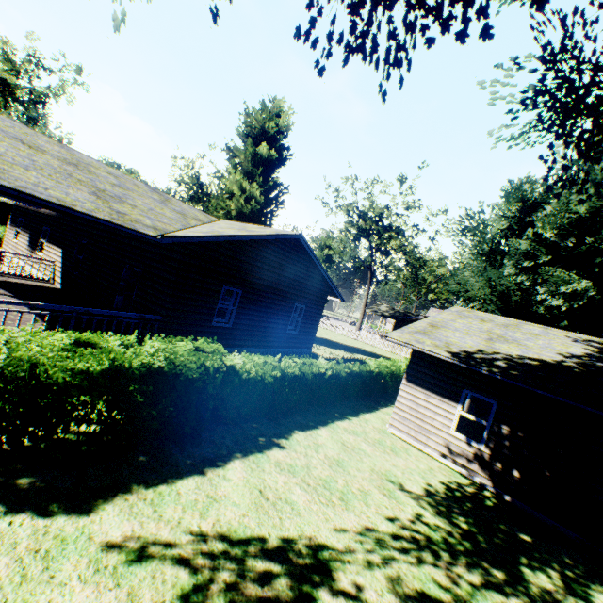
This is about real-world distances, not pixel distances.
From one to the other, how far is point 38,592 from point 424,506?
749 cm

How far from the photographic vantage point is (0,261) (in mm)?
20984

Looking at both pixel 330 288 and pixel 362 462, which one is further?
pixel 330 288

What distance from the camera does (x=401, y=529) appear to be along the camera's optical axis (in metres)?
6.40

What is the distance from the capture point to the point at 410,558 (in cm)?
567

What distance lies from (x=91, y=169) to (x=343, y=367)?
11.8 m

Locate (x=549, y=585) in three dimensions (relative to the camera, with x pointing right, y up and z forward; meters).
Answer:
(4.99, -5.71, 6.06)

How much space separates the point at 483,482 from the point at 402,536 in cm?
486

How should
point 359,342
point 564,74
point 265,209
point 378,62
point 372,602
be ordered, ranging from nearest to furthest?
point 372,602 → point 378,62 → point 564,74 → point 265,209 → point 359,342

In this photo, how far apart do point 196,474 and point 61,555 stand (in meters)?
2.46

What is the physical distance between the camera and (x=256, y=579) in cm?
438

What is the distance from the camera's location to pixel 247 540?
4984 mm

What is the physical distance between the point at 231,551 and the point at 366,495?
3746 millimetres

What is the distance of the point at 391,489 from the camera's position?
7789 millimetres

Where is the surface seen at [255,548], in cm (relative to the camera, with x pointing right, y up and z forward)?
(-74, -400, 488)

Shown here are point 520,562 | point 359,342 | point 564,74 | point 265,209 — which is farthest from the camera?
point 359,342

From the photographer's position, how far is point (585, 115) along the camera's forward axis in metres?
7.99

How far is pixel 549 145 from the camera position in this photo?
28.0 ft

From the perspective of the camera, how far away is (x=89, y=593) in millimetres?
3605

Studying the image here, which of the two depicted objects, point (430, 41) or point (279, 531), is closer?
point (279, 531)

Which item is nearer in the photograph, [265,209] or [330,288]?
[330,288]

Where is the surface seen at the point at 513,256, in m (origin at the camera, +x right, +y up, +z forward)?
(14.94, 3.15, 21.20)

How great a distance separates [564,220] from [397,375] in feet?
42.8
